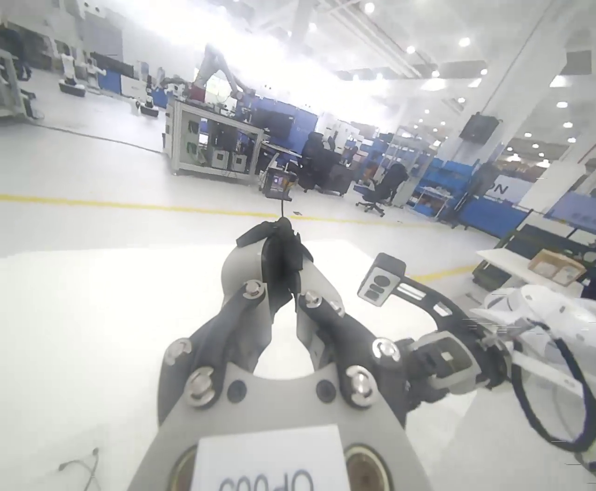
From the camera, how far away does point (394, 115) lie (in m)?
6.287

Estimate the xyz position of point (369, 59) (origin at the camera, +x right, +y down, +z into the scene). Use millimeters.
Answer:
(2386, -5313, 5969)

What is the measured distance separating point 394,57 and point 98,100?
7831mm

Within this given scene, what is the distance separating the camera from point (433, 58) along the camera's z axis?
537.3 cm

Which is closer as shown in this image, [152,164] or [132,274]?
[132,274]

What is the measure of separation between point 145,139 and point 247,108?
2.097 metres

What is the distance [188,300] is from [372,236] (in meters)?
3.182

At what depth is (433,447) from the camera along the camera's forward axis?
1.019 feet

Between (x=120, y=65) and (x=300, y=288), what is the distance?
313.01 inches

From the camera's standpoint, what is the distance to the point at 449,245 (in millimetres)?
3902

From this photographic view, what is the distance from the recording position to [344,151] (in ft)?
14.676

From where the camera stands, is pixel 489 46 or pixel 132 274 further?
pixel 489 46

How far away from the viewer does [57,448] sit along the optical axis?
0.694ft

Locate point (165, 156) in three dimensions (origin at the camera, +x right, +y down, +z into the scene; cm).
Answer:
(-201.5, -146.5, 346.3)

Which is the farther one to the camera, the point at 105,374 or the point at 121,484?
the point at 105,374

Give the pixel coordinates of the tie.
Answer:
(282, 209)

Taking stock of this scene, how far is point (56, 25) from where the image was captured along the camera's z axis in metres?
4.611

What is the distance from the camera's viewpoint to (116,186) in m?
2.190
